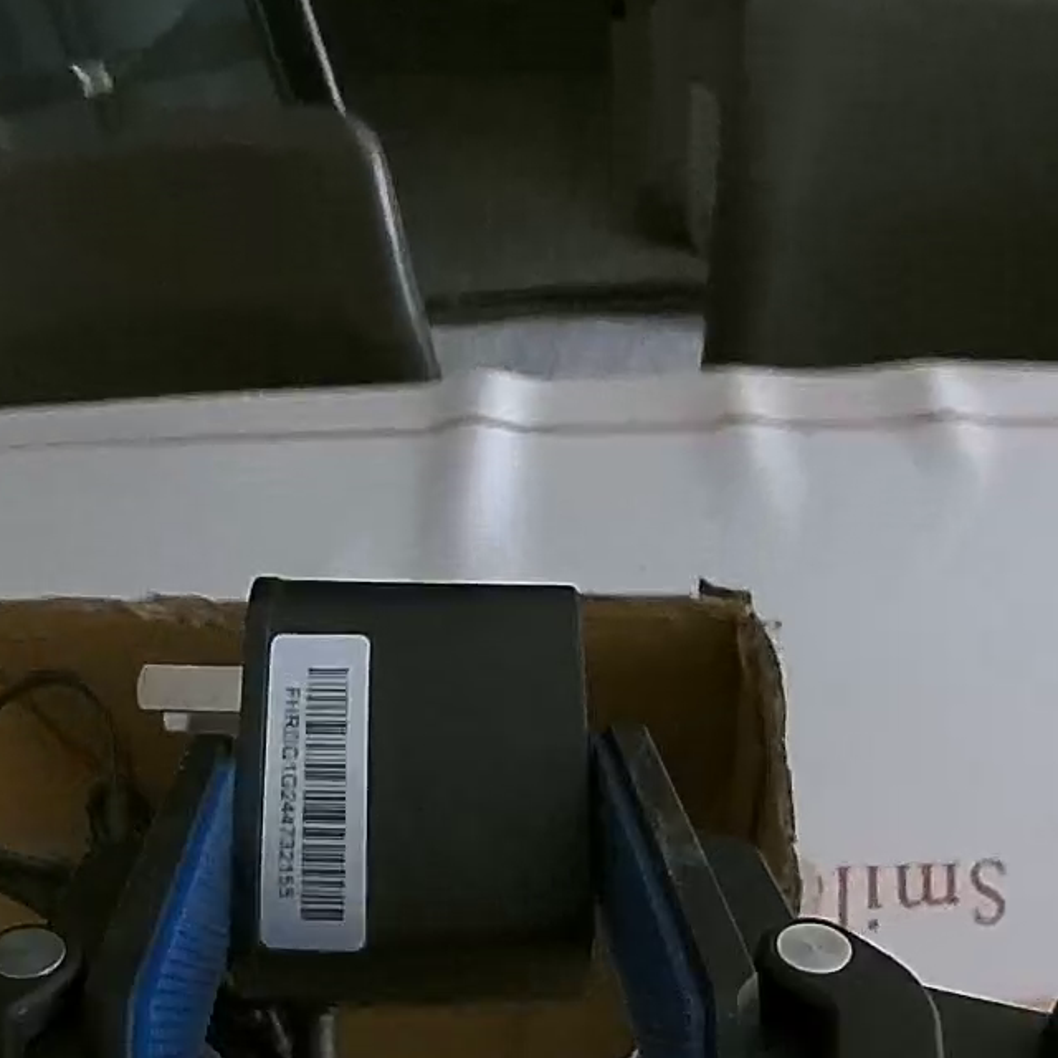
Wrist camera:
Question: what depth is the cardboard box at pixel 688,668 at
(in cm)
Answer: The cardboard box at pixel 688,668 sits about 24.2 centimeters away.

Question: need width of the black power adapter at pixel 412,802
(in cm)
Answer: About 3.9 centimeters across.

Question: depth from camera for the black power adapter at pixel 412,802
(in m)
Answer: That's 0.109 meters.

